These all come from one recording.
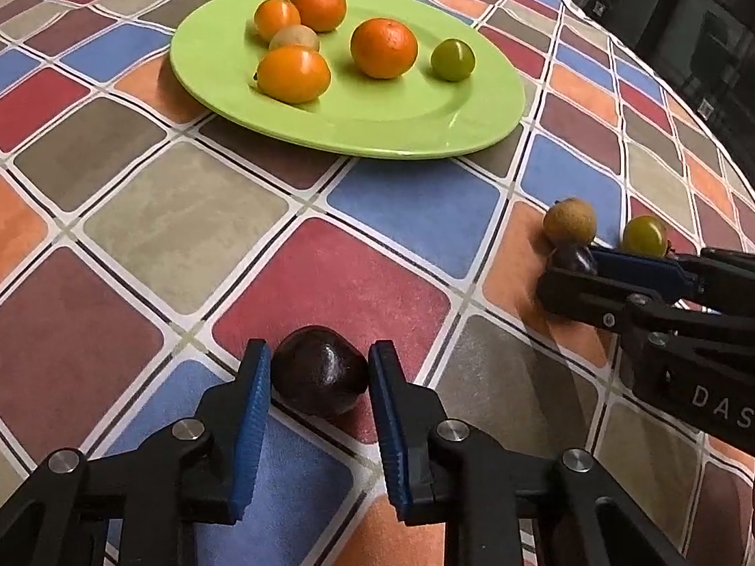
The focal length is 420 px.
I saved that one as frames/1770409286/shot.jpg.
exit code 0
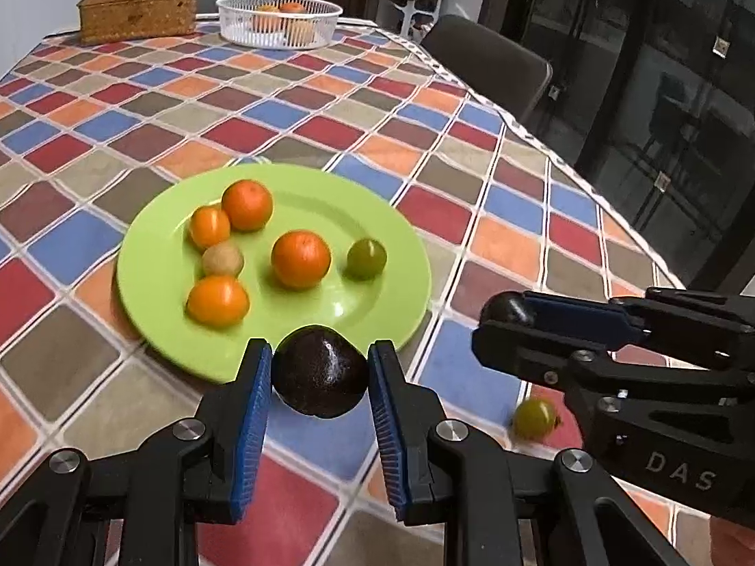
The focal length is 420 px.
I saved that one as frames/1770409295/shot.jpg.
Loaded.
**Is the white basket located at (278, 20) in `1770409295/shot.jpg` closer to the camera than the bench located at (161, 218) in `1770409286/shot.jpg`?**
Nope.

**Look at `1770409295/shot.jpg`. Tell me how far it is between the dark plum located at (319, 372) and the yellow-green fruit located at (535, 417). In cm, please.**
Approx. 17.5 cm.

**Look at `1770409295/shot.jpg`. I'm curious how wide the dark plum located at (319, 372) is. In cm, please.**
Approx. 2.9 cm.

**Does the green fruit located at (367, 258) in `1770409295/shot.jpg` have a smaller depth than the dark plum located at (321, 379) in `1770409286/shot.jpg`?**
Nope.

